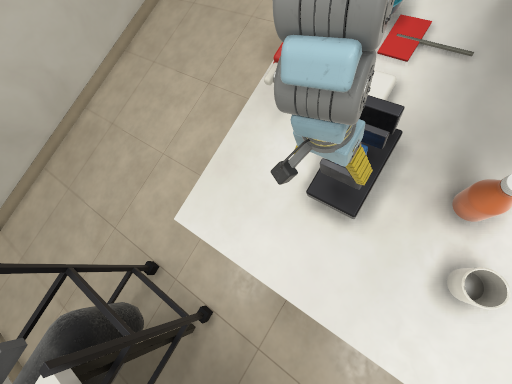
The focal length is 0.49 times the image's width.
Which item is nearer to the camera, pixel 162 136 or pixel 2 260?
pixel 162 136

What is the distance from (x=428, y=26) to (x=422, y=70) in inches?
4.72

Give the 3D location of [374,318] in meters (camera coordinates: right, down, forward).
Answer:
(0.241, 0.258, 0.527)

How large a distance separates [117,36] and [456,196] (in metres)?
2.599

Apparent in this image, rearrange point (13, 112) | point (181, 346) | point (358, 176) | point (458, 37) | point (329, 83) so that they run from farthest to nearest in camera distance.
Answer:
1. point (13, 112)
2. point (181, 346)
3. point (458, 37)
4. point (358, 176)
5. point (329, 83)

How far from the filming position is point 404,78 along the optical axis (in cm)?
64.4

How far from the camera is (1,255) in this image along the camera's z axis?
2.006 m

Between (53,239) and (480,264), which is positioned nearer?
(480,264)

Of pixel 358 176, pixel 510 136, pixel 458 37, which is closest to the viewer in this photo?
pixel 358 176

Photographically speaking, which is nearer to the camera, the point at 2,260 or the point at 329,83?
the point at 329,83

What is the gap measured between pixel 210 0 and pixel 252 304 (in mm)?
2279

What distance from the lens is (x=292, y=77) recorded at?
9.00 inches

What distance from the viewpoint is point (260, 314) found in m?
1.328

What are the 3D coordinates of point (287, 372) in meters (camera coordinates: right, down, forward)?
(0.149, 0.853, 1.223)

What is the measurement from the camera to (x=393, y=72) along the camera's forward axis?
0.656m

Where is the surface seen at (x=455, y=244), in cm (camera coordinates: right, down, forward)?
(40.1, 10.6, 52.1)

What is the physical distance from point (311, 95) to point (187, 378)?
1591 millimetres

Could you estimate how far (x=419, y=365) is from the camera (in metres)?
0.486

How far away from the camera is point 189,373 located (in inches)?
53.29

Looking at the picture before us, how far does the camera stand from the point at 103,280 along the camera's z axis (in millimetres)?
1667

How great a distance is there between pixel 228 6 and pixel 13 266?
2.120 metres

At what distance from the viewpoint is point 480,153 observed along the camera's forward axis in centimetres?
55.1

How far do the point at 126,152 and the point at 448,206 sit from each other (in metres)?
1.953
